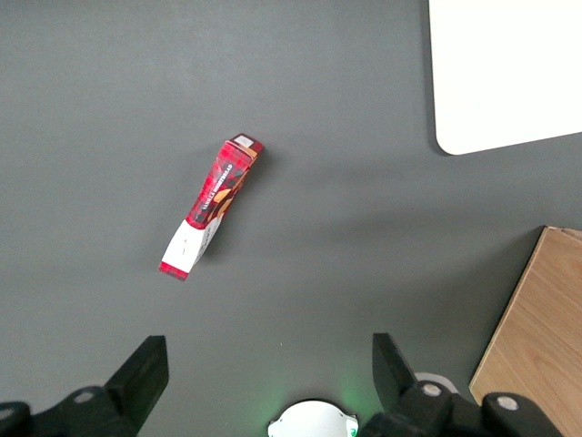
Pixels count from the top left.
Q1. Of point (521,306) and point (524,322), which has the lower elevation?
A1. point (521,306)

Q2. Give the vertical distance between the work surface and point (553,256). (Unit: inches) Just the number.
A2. 1.8

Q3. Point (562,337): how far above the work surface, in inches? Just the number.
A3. 5.3

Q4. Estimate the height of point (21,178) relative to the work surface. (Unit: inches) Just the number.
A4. 0.0

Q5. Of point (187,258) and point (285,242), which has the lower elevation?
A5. point (285,242)

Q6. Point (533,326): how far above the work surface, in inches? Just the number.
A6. 3.2

